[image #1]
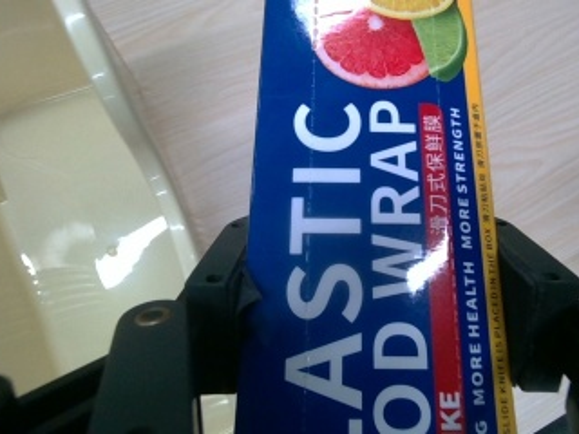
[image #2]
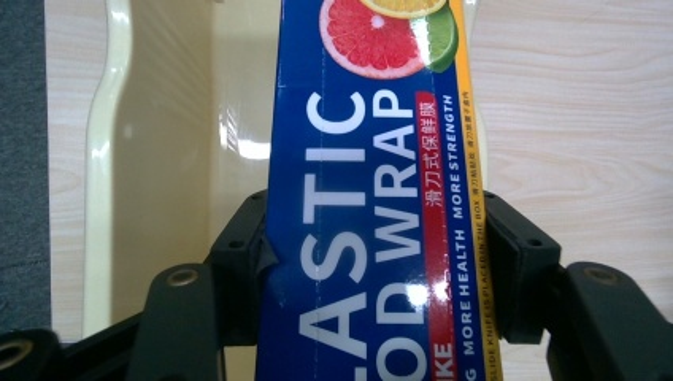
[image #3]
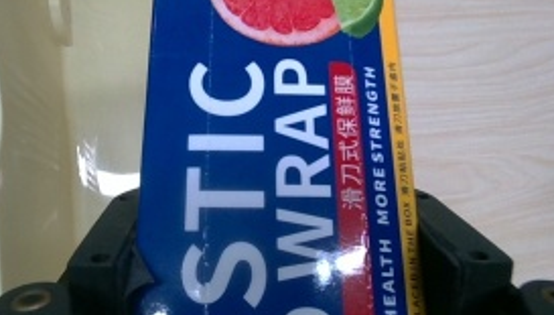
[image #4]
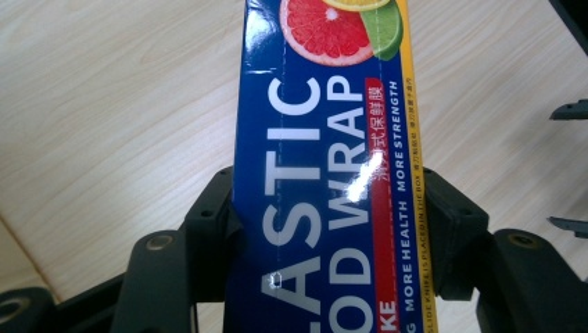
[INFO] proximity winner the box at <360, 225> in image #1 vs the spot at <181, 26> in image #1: box at <360, 225> in image #1
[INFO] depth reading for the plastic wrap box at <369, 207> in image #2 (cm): 8.4
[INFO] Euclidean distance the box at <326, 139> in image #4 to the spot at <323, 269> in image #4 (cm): 3.6
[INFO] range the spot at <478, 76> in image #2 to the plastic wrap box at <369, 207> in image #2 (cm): 29.8
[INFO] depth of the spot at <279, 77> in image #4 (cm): 9.2
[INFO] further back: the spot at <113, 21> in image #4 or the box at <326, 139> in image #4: spot at <113, 21> in image #4
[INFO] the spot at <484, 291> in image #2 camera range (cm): 8.0
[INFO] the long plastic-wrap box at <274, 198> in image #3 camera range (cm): 8.5
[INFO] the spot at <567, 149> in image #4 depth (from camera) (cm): 31.6
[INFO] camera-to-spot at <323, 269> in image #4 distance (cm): 7.7
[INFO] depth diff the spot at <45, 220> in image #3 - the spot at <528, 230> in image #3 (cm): -18.7
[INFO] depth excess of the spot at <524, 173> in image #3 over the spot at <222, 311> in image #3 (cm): 38.2
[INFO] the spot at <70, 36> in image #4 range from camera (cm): 24.3
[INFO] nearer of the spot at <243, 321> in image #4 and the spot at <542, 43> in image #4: spot at <243, 321> in image #4
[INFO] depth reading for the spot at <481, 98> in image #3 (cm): 46.0
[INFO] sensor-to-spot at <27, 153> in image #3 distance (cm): 24.4
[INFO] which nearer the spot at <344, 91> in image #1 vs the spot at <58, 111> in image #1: spot at <344, 91> in image #1
